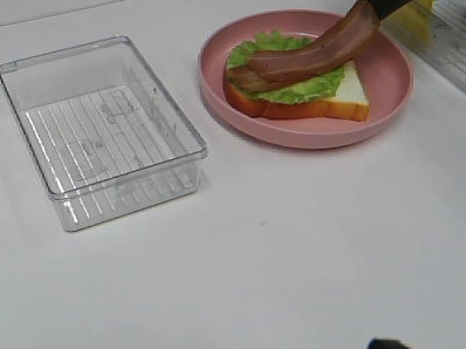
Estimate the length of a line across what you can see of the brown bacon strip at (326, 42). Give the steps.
Physical size ≈ 14.9 cm
Opposite edges: (241, 87), (377, 17)
Apparent size = √((377 − 241)² + (87 − 17)²) = 153 px
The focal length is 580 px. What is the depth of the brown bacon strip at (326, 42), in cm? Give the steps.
Depth = focal length × physical size ÷ apparent size = 580 × 14.9 ÷ 153 = 56.5 cm
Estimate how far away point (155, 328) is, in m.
0.412
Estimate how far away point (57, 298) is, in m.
0.430
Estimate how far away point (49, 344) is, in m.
0.404
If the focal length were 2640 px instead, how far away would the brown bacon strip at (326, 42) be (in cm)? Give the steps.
Depth = focal length × physical size ÷ apparent size = 2640 × 14.9 ÷ 153 = 257.1 cm
